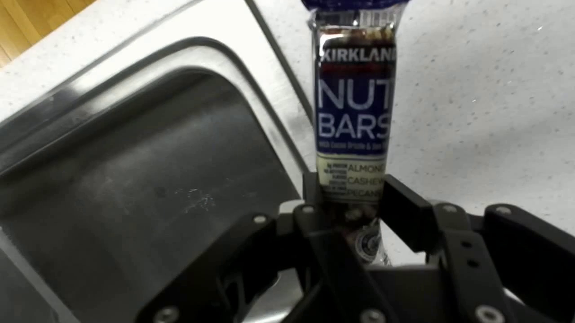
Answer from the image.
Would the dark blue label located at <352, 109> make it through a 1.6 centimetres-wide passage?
no

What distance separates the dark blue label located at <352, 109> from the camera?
around 12.9 centimetres

